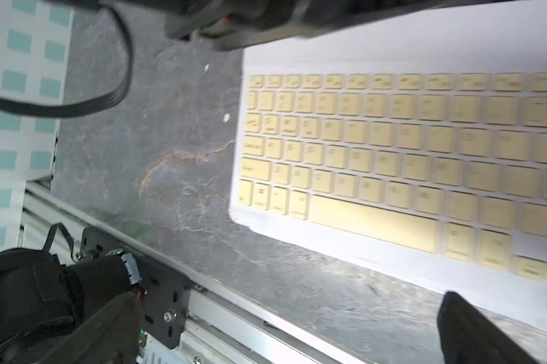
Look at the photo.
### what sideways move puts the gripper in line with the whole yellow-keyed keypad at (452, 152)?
right: 96mm

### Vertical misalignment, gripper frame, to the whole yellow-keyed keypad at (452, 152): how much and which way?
up: 1mm

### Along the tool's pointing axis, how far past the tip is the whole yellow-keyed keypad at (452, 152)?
101mm

